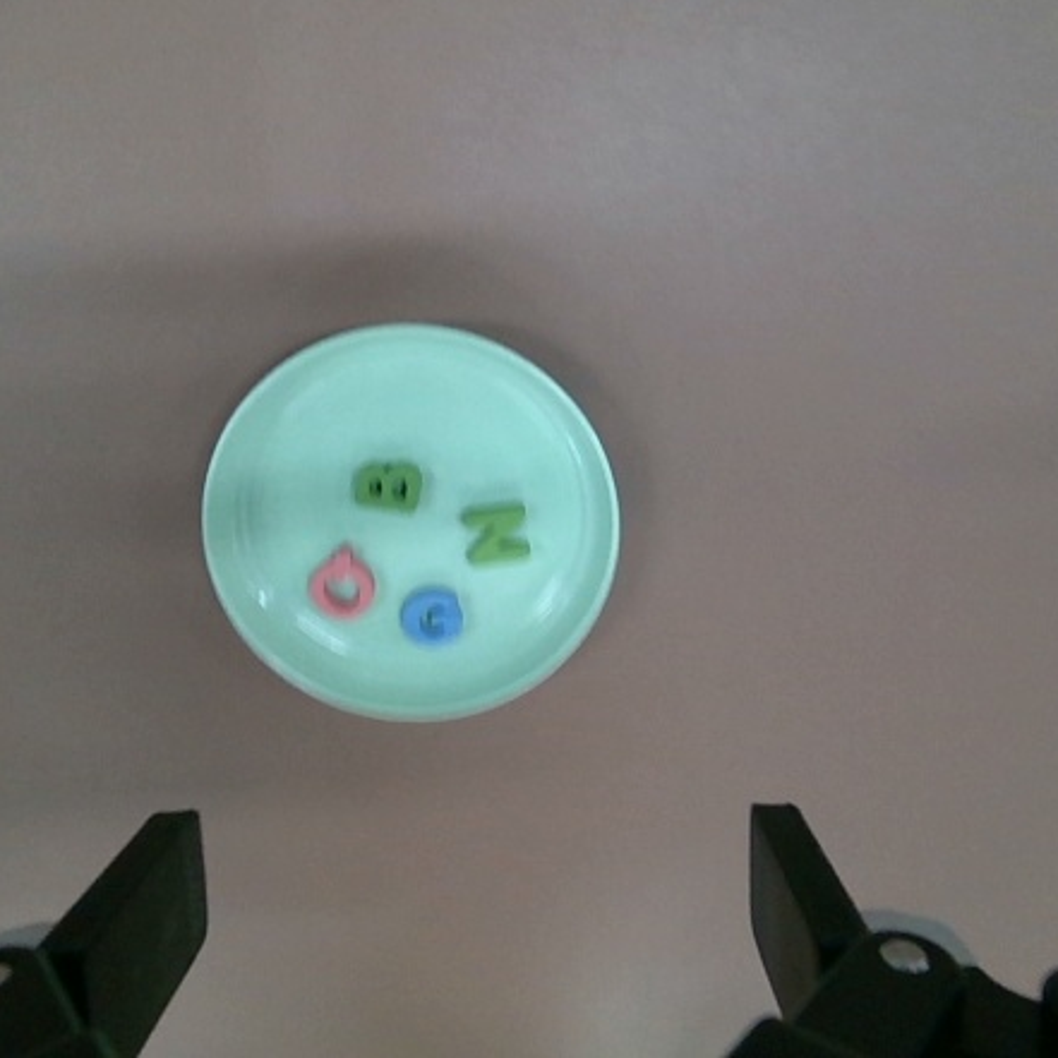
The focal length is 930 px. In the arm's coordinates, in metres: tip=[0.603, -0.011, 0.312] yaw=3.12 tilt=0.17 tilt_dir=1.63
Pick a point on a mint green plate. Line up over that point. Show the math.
Mint green plate: pixel (413, 495)
Where the gripper would land: (500, 431)
Gap right in the image ≈ -0.042 m
Gap up in the image ≈ -0.031 m
Image right, in the arm's axes = (cos(yaw), sin(yaw)) = (cos(3.12), sin(3.12)) = (-1.000, 0.022)
Image up, in the arm's axes = (-sin(yaw), cos(yaw)) = (-0.022, -1.000)
Move = gap right × image right + gap up × image up = -0.042 × (-1.000, 0.022) + (-0.031) × (-0.022, -1.000) = (0.043, 0.030) m
New position = tip + move = (0.603, -0.011) + (0.043, 0.030) = (0.646, 0.019) m
Length of the move = √(0.043² + 0.030²) = 0.052 m
Lined up to begin with (within 0.02 m)? 0.052 ≥ 0.02, so no
